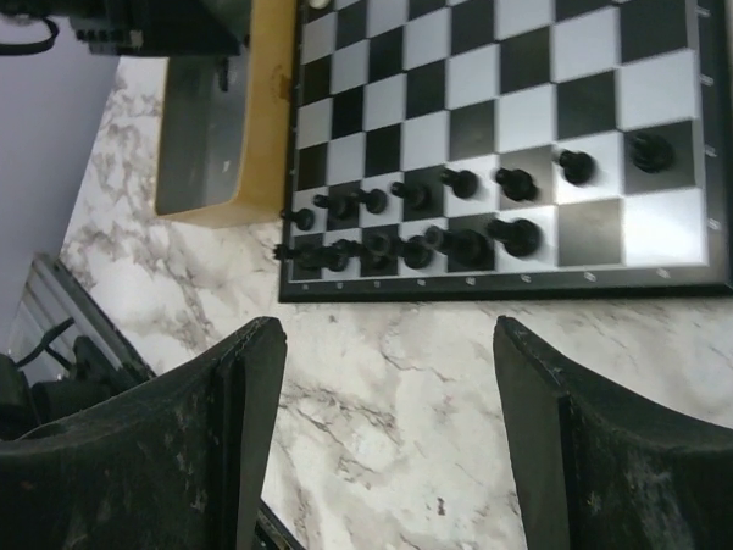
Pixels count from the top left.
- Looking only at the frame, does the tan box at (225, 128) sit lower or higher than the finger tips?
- higher
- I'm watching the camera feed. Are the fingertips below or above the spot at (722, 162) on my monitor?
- below
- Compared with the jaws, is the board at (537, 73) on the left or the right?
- right
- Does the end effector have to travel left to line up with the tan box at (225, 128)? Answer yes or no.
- yes
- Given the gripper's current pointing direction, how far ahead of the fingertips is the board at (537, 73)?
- 17 cm
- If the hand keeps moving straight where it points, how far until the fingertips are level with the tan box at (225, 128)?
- 30 cm
